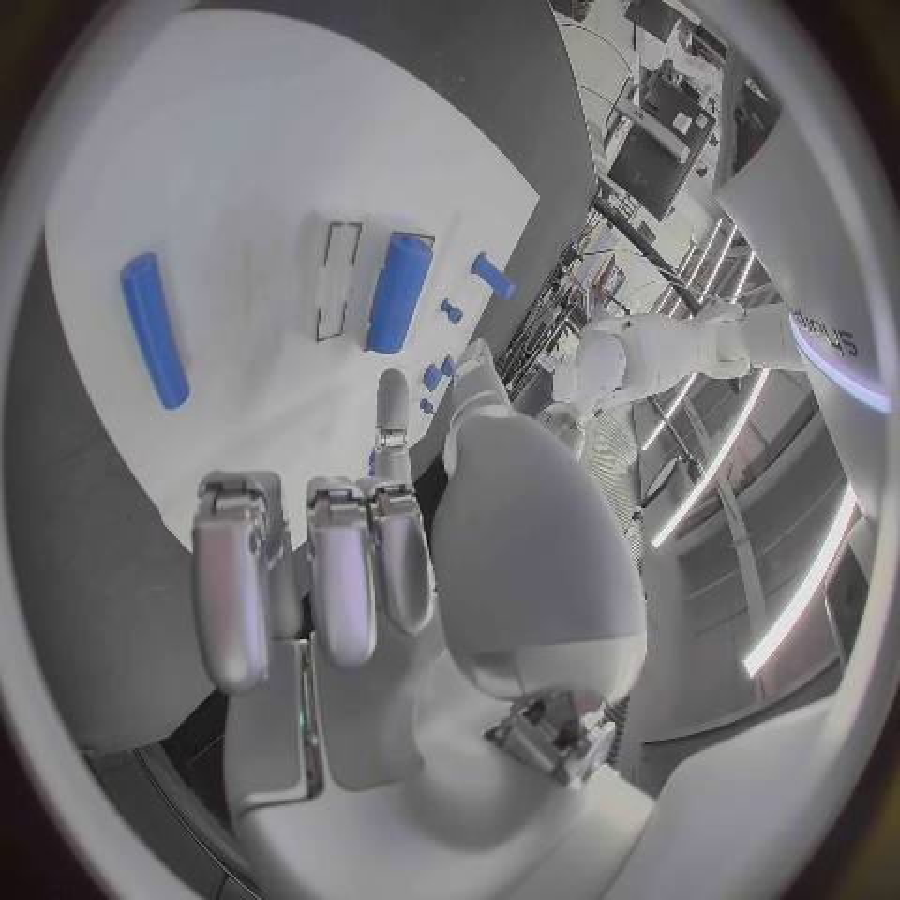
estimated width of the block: 24 millimeters
